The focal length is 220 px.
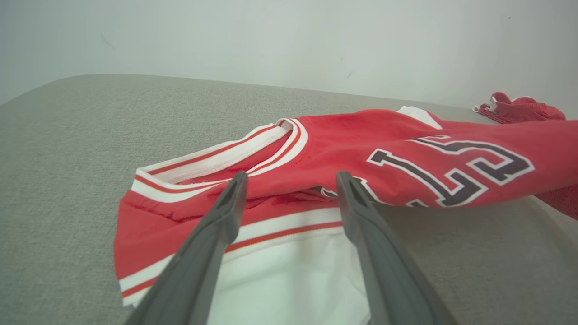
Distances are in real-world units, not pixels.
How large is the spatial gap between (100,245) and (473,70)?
2.861ft

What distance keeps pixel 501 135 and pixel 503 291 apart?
0.410 feet

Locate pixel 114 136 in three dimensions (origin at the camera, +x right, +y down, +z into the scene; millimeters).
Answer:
(-185, -21, 229)

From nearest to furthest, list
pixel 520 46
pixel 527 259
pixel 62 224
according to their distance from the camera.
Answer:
pixel 62 224 → pixel 527 259 → pixel 520 46

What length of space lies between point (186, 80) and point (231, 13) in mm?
214

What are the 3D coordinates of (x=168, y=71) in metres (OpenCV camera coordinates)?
(-0.296, -0.212, 0.538)

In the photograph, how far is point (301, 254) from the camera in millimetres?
147

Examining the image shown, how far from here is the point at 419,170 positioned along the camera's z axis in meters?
0.131

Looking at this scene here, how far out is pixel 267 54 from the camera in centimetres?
54.0

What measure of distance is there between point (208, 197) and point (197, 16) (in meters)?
0.491

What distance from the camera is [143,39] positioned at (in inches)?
19.36

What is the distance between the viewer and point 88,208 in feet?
0.540

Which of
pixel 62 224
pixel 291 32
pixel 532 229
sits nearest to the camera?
pixel 62 224

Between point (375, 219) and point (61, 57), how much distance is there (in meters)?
0.751

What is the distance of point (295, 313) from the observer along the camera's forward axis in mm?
128

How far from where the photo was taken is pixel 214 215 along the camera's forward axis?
0.080 meters

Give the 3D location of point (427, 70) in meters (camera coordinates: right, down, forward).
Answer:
(0.388, -0.241, 0.603)

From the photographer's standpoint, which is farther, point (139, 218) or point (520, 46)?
point (520, 46)

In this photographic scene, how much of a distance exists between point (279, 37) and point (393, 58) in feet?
1.007

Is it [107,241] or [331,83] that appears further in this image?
[331,83]

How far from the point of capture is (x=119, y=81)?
1.175 feet

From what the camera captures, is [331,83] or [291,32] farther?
[331,83]

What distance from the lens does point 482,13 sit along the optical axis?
0.529 meters
